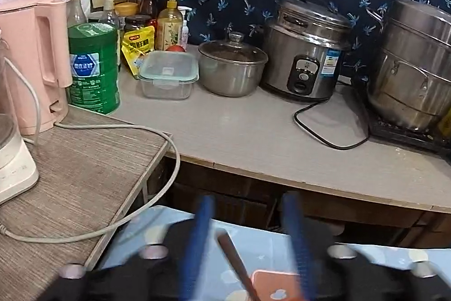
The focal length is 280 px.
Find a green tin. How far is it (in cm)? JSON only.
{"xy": [94, 68], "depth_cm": 49.5}
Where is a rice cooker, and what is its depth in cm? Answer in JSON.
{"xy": [307, 50], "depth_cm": 69.2}
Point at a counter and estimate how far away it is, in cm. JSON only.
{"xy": [269, 140], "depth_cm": 60.2}
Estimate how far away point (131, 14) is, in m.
0.790
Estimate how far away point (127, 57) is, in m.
0.741
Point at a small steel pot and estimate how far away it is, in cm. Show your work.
Location: (233, 68)
Endpoints: (199, 65), (264, 65)
Apparent size = 264 - 199 = 65 px
Actual size: about 17.3 cm
Distance = focal length * actual size / apparent size = 280 * 17.3 / 65 = 74.5 cm
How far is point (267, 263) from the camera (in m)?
0.381
